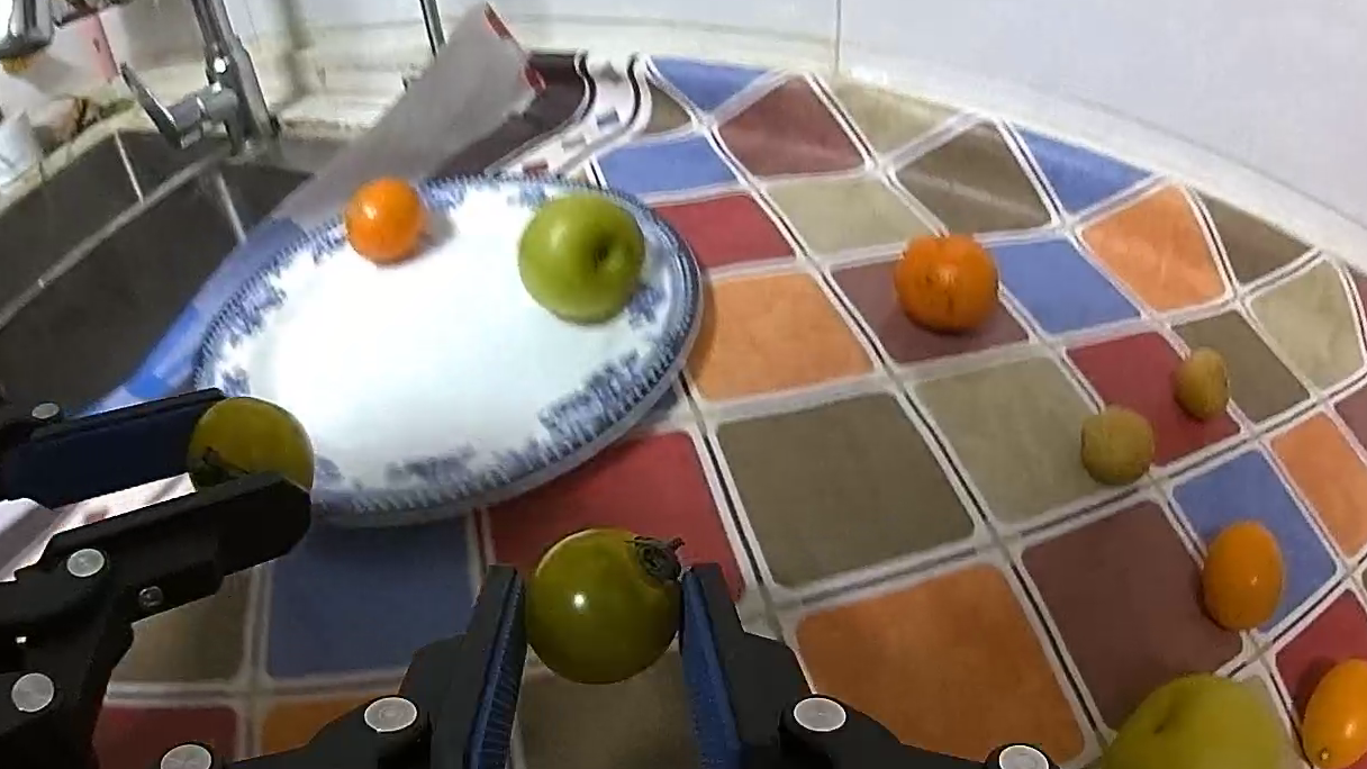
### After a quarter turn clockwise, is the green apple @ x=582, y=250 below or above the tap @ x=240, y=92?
Below.

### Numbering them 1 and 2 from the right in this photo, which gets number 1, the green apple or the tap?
The green apple.

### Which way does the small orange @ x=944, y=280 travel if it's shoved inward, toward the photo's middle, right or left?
Left.

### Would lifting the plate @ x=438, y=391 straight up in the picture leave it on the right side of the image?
No.

